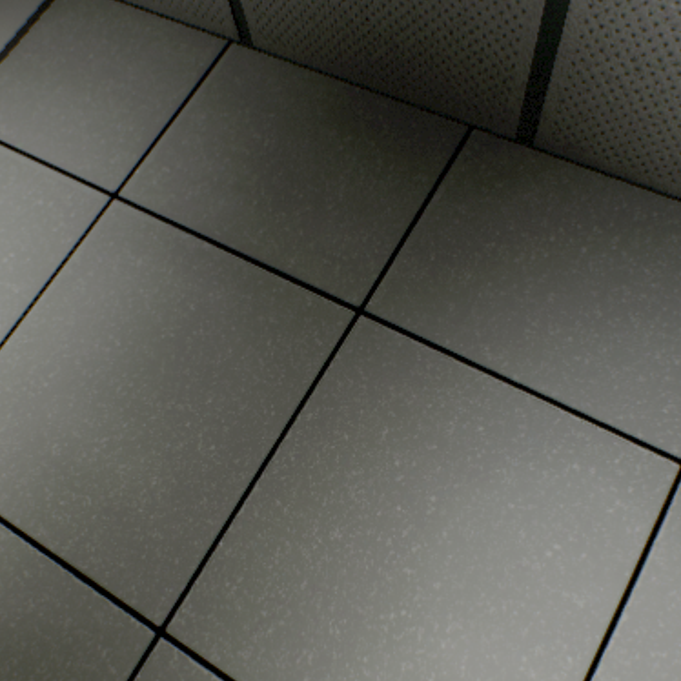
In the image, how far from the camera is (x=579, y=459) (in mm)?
1431

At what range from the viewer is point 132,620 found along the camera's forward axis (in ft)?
4.54

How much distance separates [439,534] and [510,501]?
19 cm

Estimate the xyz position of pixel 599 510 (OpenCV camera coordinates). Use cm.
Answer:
(63, 42, 137)

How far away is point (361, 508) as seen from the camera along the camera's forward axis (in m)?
1.44

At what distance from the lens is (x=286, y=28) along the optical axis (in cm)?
198

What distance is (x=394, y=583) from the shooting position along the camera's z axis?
1.35 meters

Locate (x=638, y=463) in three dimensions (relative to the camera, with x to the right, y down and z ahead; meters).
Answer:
(0.73, 0.31, 1.41)

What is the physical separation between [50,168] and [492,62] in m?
1.44

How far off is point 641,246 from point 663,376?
15.0 inches

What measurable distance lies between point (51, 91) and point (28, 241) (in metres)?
0.61

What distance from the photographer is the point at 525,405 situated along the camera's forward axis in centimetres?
151

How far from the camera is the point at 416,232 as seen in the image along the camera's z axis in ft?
5.83

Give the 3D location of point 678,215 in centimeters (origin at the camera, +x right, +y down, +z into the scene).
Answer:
(94, -33, 170)

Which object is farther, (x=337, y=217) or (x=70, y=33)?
(x=70, y=33)

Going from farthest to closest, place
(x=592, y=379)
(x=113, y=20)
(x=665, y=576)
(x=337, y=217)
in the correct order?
(x=113, y=20)
(x=337, y=217)
(x=592, y=379)
(x=665, y=576)

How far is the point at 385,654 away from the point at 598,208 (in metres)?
1.35

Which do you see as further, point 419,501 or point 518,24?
point 518,24

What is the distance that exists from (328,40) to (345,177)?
41cm

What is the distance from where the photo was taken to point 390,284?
1710 millimetres

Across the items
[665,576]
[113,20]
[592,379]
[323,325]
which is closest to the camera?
[665,576]

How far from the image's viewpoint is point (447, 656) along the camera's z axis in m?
1.27

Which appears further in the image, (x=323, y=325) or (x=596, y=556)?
(x=323, y=325)
